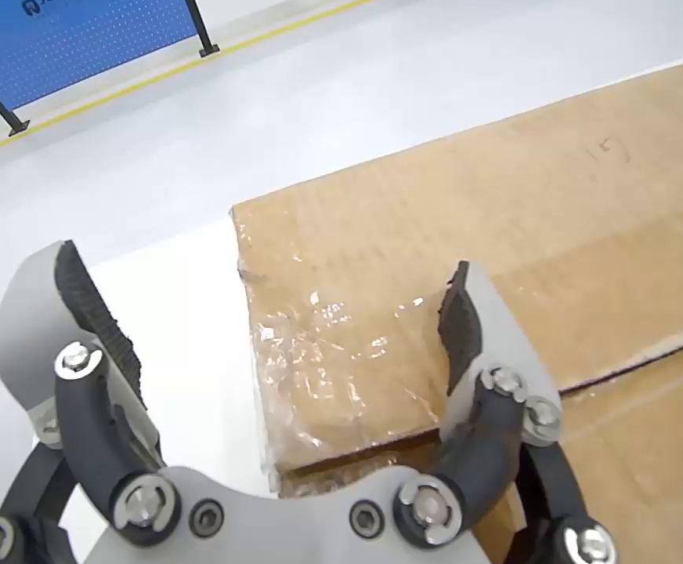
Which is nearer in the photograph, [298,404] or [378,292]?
[298,404]

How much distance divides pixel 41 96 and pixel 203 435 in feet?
9.646

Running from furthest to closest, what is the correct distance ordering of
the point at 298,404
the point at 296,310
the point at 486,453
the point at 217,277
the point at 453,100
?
the point at 453,100 → the point at 217,277 → the point at 296,310 → the point at 298,404 → the point at 486,453

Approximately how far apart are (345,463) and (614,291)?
0.314 feet

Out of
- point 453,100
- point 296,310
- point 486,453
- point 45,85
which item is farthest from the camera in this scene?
point 45,85

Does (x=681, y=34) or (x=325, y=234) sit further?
(x=681, y=34)

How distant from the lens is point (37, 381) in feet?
0.253

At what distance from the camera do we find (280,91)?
1.889 metres

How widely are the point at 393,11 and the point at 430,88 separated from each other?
3.235 ft

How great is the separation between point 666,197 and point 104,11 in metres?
2.874

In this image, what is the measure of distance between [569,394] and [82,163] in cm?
227.5

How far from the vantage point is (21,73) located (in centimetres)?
196.8

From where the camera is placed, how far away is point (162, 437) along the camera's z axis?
0.880 ft

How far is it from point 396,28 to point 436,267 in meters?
2.480

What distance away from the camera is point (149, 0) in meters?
2.015

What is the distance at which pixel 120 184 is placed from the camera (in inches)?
62.94

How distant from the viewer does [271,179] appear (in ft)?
4.835

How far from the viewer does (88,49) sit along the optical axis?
80.59 inches

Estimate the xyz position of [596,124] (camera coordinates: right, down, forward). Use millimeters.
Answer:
(109, -67, 167)

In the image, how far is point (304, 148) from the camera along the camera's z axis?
156.4 cm

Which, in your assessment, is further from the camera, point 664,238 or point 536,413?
point 664,238

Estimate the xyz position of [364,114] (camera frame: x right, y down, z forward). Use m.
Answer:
(0.106, -0.742, 1.655)

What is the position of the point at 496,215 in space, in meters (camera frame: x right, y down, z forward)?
(0.057, -0.025, 0.146)
